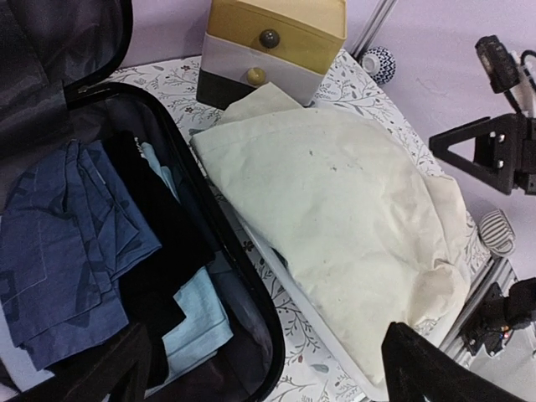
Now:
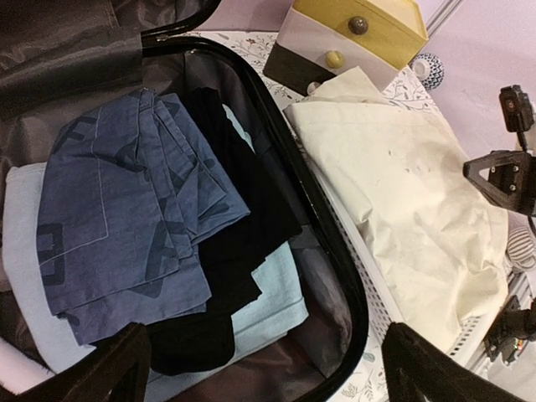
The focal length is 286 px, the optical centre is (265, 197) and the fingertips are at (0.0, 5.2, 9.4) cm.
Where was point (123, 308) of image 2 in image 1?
[62, 338]
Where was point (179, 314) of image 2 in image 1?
[105, 341]
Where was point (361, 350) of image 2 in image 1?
[281, 367]
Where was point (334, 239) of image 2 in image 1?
[243, 263]
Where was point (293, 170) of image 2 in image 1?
[198, 200]
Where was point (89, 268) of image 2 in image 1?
[35, 306]
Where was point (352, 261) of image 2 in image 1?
[261, 283]
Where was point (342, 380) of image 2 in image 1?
[263, 397]
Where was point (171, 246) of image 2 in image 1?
[93, 283]
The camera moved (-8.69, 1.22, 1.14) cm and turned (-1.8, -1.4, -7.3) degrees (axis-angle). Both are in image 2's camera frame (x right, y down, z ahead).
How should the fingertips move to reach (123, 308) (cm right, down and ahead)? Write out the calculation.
Match in image 1: (62, 338)
Lens distortion: too large to triangulate
Depth by eye ≈ 19.5 cm
Right of the camera ≈ -11.2 cm
Down from the camera ≈ 8.8 cm
Offset = (right, down, depth) - fingertips = (-11.2, 8.8, 19.5) - (0.0, 5.2, 9.4) = (-11.2, 3.6, 10.1) cm
Would the fingertips close on that exact spot? no
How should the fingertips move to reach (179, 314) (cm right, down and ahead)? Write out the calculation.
Match in image 1: (105, 341)
Lens distortion: too large to triangulate
Depth by eye ≈ 20.6 cm
Right of the camera ≈ -6.8 cm
Down from the camera ≈ 9.3 cm
Offset = (right, down, depth) - fingertips = (-6.8, 9.3, 20.6) - (0.0, 5.2, 9.4) = (-6.8, 4.1, 11.2) cm
Would the fingertips close on that exact spot? no
